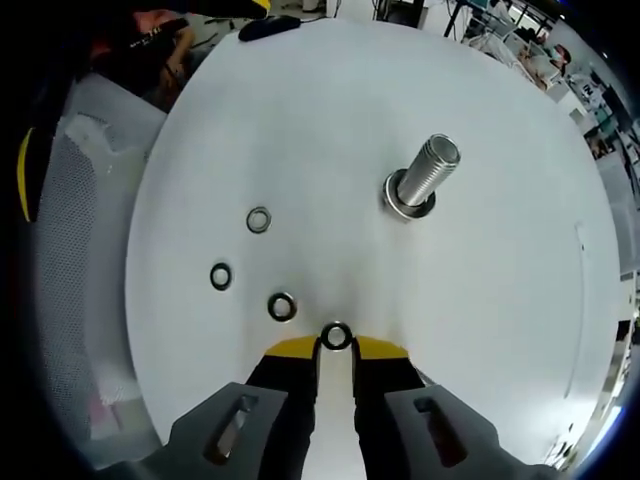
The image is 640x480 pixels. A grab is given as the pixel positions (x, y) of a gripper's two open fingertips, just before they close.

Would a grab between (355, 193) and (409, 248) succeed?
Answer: No

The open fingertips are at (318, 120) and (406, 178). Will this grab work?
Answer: No

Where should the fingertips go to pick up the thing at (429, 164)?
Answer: [[391, 157], [447, 204]]

